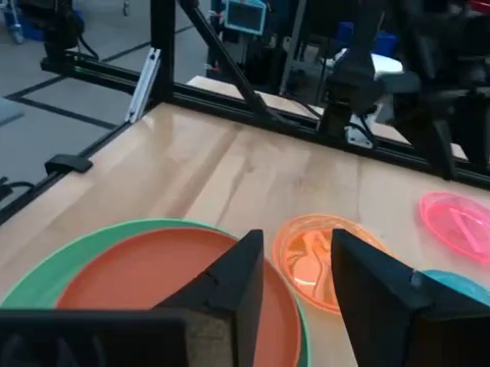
How far in front of the end effector tip, along its axis, is the small orange plate at pixel column 301, row 243? Tell me briefly.
Close to 288 millimeters.

To grab the small orange plate at pixel column 301, row 243, do I steer left or right? Tell me briefly.
Right, as far as I can tell.

Compute the up-down displacement of the small orange plate at pixel column 301, row 243 from the gripper's pointing axis in the gripper frame. Tell me briefly.
170 millimeters down.

